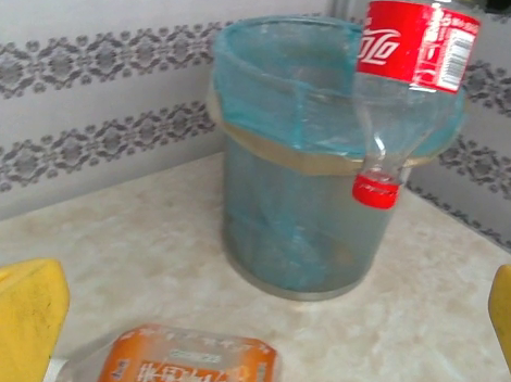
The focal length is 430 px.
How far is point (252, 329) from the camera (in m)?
0.477
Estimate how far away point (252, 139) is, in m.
0.421
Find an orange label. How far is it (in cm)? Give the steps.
Location: (150, 355)
Endpoints: (109, 354), (276, 354)
Span in the image = 276 - 109 = 167 px
Physical span: about 14.1 cm
Depth = focal length * physical span / span in the image = 430 * 14.1 / 167 = 36.3 cm
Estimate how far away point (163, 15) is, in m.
0.619
